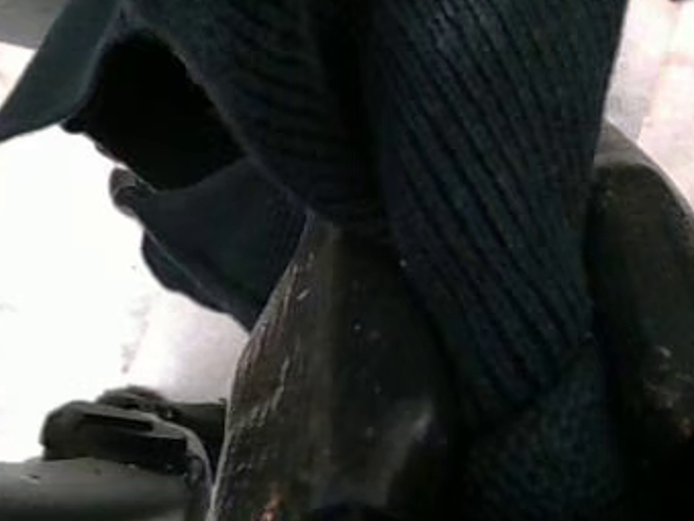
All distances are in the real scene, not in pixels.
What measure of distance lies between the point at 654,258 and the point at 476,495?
0.022 metres

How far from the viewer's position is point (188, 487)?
0.468 m

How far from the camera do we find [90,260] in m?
0.864

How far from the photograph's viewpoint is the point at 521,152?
0.055m

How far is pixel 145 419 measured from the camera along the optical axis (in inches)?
18.97

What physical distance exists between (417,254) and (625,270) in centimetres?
1.6

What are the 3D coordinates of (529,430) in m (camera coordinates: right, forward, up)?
(0.013, 0.057, -0.012)

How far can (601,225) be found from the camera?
0.214ft

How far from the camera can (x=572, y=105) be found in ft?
0.182

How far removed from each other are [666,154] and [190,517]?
63.7 cm

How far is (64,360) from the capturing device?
849mm

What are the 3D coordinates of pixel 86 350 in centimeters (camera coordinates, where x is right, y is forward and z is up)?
(-25.9, 84.8, -8.8)

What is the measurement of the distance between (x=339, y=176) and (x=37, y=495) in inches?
12.53

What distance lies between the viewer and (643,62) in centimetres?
87.9

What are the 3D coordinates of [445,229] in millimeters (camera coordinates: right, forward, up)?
(7, 56, 2)

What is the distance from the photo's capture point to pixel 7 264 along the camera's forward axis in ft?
2.862
